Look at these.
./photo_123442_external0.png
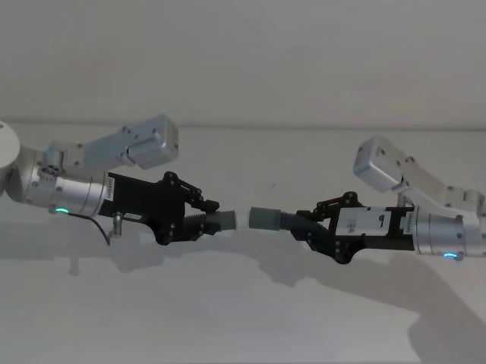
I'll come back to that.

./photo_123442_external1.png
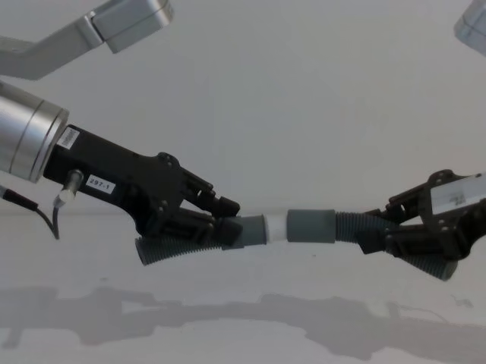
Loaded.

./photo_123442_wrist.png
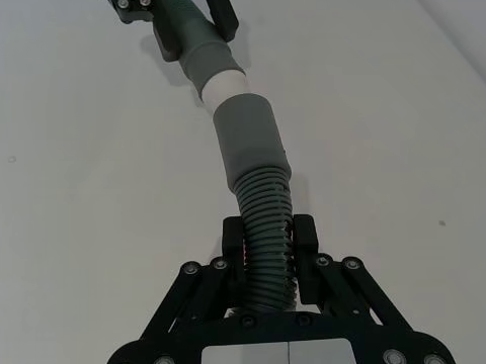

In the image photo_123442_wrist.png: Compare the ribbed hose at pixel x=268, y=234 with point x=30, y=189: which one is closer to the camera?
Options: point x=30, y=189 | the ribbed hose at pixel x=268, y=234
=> the ribbed hose at pixel x=268, y=234
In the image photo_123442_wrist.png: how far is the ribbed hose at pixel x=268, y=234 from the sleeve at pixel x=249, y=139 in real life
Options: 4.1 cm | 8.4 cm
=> 4.1 cm
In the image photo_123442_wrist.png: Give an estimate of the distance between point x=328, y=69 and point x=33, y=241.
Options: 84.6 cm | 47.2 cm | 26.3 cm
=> 26.3 cm
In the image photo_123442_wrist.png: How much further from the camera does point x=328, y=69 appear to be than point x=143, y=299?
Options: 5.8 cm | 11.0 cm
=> 11.0 cm
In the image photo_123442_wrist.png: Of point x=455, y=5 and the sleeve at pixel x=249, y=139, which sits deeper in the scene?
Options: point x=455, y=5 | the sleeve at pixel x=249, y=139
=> point x=455, y=5
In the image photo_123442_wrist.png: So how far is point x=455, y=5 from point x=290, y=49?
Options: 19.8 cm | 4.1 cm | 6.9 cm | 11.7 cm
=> 19.8 cm
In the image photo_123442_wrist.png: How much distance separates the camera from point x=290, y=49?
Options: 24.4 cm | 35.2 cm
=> 35.2 cm
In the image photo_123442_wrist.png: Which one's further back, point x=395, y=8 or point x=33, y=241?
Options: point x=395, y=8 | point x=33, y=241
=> point x=395, y=8
